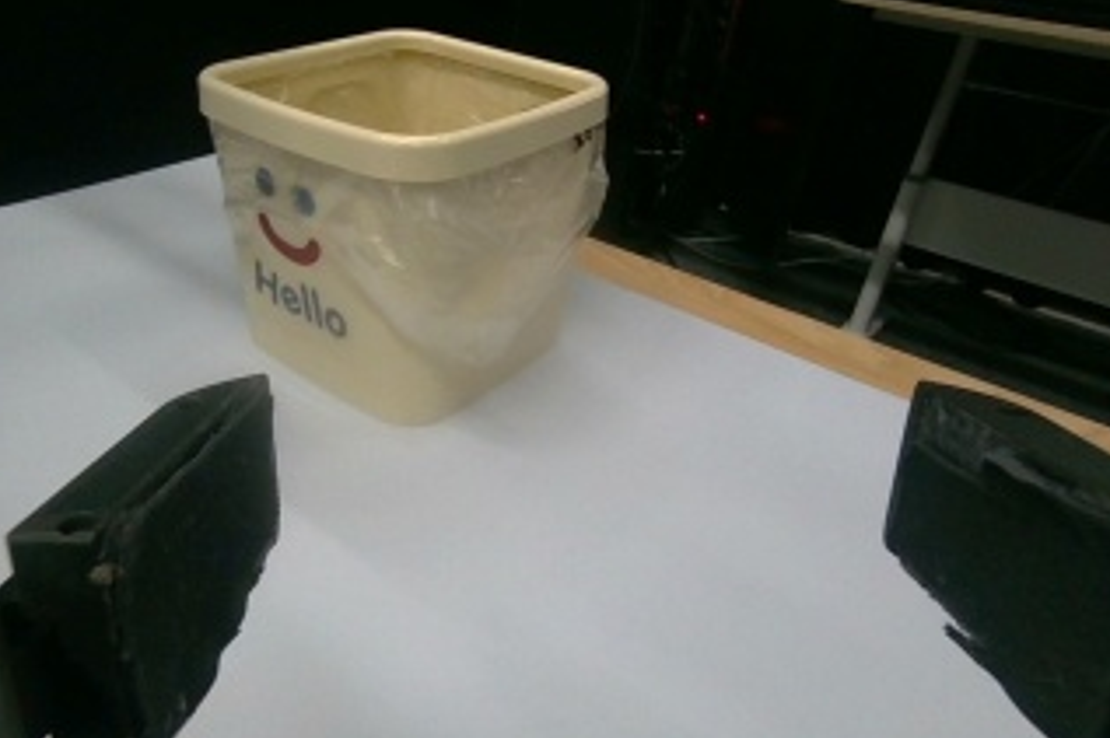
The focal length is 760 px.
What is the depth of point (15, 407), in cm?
37.4
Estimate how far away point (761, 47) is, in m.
1.840
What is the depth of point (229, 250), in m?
0.531
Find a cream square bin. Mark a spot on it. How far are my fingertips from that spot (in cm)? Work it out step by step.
Where the fingertips would meet: at (566, 428), depth ≈ 11.2 cm
Cream square bin: at (407, 141), depth ≈ 29.5 cm
Forward = object depth − fingertip depth = 29.5 − 11.2 = 18.3 cm
Right of the fingertips ≈ -4.7 cm
Down from the fingertips ≈ -10.1 cm
Total distance = √(forward² + right² + down²) = √(18.3² + (-4.7)² + (-10.1)²) = 21.4 cm
